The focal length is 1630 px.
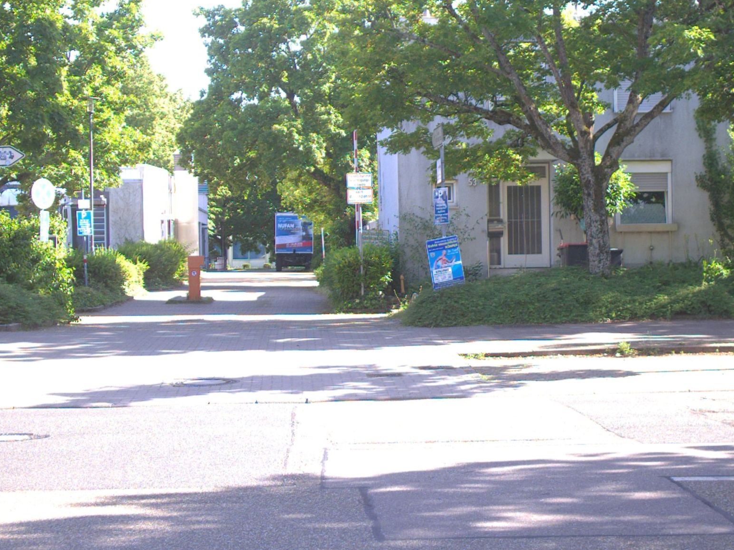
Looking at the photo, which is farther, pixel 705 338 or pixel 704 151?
pixel 704 151

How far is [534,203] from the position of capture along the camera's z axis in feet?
124

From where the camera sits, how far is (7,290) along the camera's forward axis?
88.4 feet

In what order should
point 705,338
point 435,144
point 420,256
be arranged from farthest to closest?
point 420,256 → point 435,144 → point 705,338

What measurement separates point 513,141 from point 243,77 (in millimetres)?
23683

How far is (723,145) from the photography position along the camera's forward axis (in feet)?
123

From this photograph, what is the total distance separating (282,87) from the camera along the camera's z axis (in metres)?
58.2

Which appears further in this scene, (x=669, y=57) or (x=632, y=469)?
(x=669, y=57)

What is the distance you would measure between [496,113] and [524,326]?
609 centimetres

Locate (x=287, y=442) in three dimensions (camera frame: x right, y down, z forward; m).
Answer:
(-0.62, 1.28, 12.55)

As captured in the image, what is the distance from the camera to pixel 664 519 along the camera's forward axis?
8.83m

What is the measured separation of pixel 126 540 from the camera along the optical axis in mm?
8291

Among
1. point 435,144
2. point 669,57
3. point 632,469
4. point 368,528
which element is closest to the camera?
point 368,528

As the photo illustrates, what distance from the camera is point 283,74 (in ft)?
191

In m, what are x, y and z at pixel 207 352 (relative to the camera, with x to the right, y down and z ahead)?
(-2.17, 1.04, 22.05)

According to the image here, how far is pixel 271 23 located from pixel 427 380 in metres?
41.1

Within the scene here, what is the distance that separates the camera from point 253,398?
16997 mm

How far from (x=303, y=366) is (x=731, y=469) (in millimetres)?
9791

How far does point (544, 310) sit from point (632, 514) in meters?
17.7

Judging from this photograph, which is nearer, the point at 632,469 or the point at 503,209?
the point at 632,469

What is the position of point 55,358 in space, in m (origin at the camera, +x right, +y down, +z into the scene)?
(-4.08, 1.09, 21.30)

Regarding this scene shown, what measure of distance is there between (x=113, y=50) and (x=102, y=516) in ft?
119

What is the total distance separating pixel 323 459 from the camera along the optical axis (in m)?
11.4
